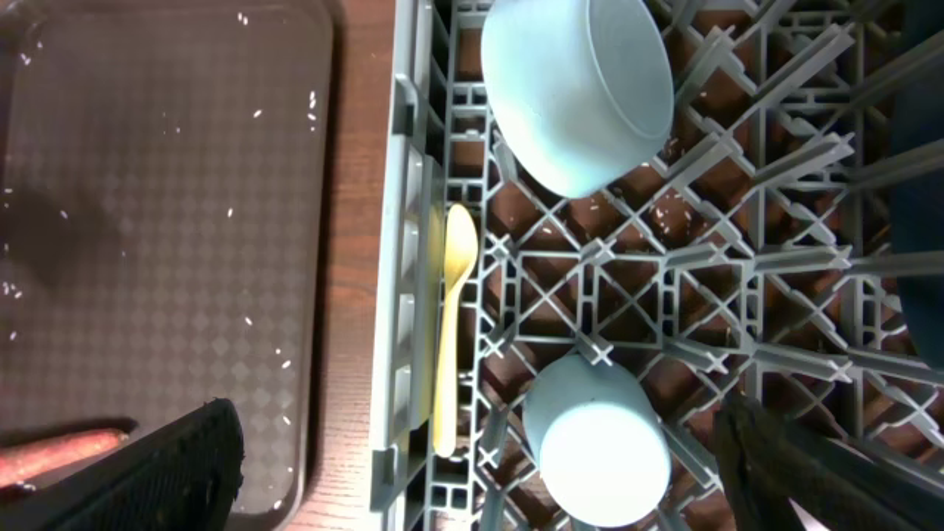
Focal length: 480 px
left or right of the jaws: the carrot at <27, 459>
Confirmed: left.
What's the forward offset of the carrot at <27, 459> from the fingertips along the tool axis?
Roughly 183 millimeters ahead of the tips.
